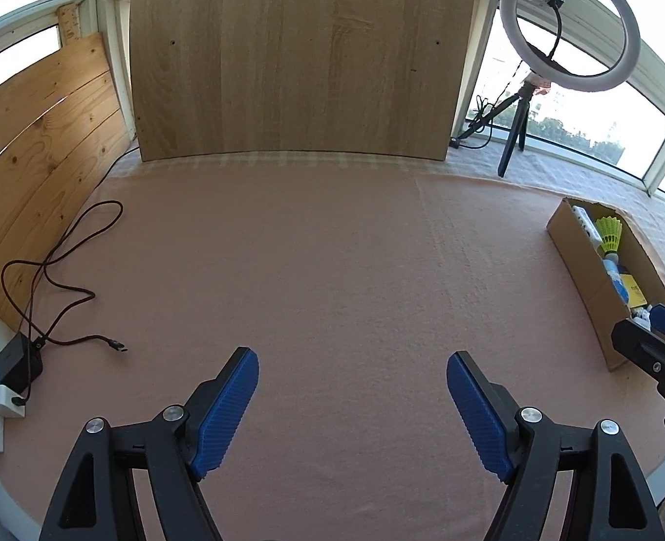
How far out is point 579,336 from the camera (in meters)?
0.272

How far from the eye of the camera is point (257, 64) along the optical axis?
369 millimetres

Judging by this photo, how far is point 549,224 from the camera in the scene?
0.379 m

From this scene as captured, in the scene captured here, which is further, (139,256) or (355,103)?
(355,103)

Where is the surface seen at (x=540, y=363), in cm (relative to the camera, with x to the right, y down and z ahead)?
(22.1, 10.1, 25.4)

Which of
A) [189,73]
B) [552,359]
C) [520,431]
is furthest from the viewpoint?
[189,73]

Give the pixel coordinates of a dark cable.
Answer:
(77, 289)

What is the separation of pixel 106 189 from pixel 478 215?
2.009ft

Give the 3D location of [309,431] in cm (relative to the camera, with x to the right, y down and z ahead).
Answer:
(-2.0, 12.9, 21.8)

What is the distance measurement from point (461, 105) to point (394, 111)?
179 millimetres

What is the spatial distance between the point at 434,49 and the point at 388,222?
295 mm

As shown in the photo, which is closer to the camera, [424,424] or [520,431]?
[520,431]

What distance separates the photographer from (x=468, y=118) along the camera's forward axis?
0.510 metres

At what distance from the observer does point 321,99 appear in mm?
413

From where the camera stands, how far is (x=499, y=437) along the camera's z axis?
0.062 metres

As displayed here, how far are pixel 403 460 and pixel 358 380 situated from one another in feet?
0.264

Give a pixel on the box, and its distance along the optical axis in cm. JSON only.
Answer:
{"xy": [586, 269], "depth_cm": 29.6}

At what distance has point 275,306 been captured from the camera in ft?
0.948

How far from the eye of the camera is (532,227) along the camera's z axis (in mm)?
390
